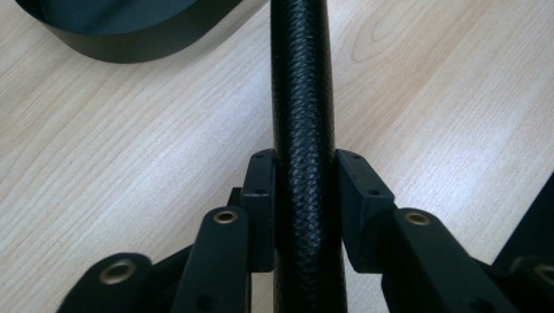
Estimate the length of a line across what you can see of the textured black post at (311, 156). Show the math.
Actual span ≈ 2.0 cm
Edges: (278, 156), (334, 156)
Span in pixels = 334 - 278 = 56 px
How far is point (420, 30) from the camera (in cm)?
19.9
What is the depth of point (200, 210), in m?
0.173
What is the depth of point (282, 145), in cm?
10.1
